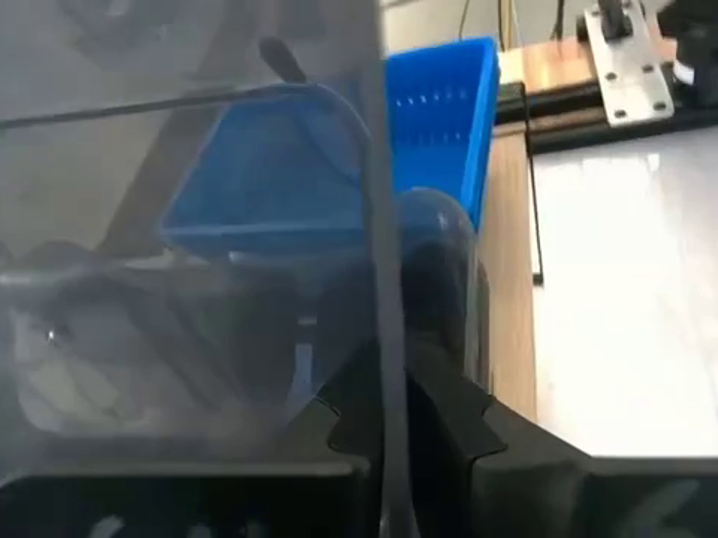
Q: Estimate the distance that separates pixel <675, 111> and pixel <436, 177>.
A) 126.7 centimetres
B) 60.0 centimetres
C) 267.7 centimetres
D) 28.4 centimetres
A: D) 28.4 centimetres
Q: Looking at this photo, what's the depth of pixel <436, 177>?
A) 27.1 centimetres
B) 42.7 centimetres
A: A) 27.1 centimetres
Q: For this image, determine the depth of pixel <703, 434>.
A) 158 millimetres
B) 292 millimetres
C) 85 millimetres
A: B) 292 millimetres
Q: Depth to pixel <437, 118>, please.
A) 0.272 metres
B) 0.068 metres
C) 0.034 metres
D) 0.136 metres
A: A) 0.272 metres
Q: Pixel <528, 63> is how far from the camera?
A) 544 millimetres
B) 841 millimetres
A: A) 544 millimetres
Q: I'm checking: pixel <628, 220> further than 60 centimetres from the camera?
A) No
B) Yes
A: A) No
